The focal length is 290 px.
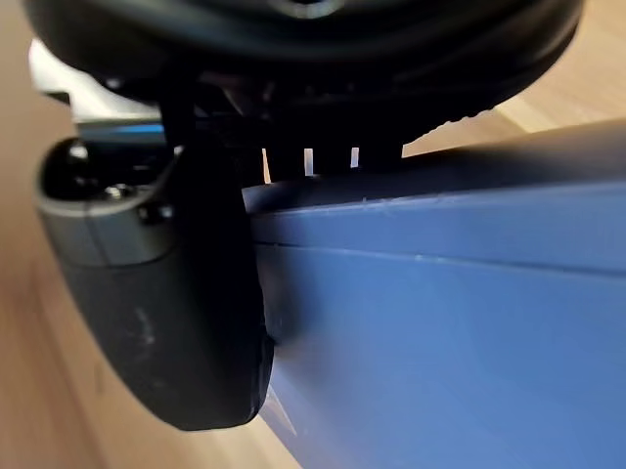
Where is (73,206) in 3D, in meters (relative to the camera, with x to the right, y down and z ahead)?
(-0.038, -0.005, 0.046)

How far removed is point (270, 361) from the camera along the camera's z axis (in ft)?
0.32

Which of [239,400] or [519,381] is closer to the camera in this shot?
[519,381]

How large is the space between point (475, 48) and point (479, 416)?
0.06 meters

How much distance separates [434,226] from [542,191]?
12 millimetres

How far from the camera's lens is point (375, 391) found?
3.05 inches

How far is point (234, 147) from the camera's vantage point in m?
0.08

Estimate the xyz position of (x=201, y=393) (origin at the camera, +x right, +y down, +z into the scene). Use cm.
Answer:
(-2.8, 3.7, 7.0)

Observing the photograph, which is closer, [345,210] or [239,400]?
[345,210]

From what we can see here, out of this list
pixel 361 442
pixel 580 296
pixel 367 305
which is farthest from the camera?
pixel 361 442

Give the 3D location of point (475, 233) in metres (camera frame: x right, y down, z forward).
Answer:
(0.020, 0.000, 0.037)

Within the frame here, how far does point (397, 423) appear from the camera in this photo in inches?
3.07

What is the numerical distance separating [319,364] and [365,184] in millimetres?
63

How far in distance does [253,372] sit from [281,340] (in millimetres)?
24

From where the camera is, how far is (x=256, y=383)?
8.2 cm

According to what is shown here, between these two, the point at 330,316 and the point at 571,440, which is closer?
the point at 571,440

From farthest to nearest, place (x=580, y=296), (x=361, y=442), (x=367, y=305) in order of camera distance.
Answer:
(x=361, y=442) > (x=367, y=305) > (x=580, y=296)

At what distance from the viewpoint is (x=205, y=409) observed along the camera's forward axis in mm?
74

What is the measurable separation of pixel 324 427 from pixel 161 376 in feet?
0.25

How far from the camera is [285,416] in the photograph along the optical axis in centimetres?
14.0

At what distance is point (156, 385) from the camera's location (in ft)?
0.22

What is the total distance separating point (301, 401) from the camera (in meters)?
0.12

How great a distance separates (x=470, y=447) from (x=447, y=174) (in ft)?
0.19
